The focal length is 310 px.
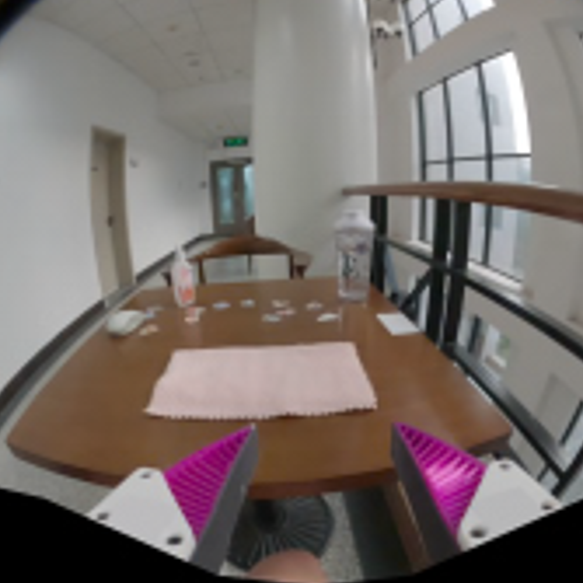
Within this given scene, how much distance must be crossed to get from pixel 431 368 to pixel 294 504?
2.826 ft

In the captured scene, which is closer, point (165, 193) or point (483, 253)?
point (483, 253)

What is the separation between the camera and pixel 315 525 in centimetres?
83.3

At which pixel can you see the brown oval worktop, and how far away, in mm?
(82, 427), 310 mm

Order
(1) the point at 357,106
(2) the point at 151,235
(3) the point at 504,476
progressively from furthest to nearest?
(2) the point at 151,235 → (1) the point at 357,106 → (3) the point at 504,476

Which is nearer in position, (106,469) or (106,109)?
(106,469)

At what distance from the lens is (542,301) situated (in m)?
2.773

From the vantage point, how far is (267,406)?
36.7 centimetres

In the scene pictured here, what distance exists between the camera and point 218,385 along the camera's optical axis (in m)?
0.416

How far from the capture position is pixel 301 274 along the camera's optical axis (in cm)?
117.3

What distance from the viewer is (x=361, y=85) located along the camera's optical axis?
1.693m

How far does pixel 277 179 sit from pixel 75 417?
1.798 metres

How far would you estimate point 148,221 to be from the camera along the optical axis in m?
4.609

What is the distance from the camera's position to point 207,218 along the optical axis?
7.594 m

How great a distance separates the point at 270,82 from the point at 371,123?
755 mm

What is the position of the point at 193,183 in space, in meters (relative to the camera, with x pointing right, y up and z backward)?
(-2.398, 2.642, -6.853)

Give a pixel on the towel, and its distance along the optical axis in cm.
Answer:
(263,378), 42.8 cm

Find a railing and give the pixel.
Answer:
(535, 218)

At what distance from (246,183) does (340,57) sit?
6131 mm

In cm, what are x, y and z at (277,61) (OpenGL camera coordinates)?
(-13.1, 157.7, -163.1)
